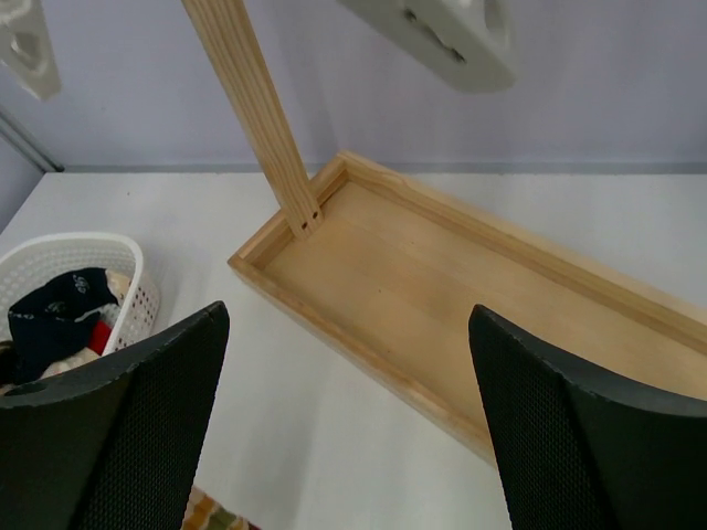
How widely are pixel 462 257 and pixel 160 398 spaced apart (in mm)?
485

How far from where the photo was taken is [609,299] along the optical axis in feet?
1.54

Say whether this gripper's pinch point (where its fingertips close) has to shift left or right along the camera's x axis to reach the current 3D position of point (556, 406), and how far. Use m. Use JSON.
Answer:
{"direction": "right", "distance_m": 0.043}

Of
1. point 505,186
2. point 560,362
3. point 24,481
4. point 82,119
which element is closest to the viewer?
point 24,481

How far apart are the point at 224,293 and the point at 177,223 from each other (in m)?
0.17

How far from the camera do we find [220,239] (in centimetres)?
64.0

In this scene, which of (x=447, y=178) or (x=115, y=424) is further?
(x=447, y=178)

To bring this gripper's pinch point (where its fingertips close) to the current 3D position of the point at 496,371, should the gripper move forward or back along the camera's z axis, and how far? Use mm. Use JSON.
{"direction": "back", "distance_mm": 27}

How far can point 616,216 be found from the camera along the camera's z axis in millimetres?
547

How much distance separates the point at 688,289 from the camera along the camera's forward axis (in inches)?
18.93

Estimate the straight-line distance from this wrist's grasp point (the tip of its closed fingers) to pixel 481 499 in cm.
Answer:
35.2

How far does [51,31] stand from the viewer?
584mm

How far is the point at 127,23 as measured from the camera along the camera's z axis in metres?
0.55

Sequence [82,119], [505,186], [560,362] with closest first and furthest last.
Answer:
[560,362]
[505,186]
[82,119]

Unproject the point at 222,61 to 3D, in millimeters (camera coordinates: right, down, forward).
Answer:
(-117, -180, 380)

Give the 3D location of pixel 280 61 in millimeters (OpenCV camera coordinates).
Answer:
(-98, -265, 561)

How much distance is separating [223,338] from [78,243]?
0.55 m

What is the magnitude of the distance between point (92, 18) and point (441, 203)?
1.677 ft

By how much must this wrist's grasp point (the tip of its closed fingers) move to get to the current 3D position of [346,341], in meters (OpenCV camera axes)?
(-0.007, 0.064, 0.313)

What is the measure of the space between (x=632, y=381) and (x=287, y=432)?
0.44 metres

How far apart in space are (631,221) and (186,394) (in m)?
0.59

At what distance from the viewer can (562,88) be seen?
523 millimetres

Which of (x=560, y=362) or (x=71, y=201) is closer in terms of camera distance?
(x=560, y=362)

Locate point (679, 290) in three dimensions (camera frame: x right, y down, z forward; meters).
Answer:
(0.366, 0.030, 0.482)

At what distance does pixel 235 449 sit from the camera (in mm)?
472

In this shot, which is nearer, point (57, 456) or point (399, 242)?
point (57, 456)

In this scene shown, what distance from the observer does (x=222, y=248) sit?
63.0cm
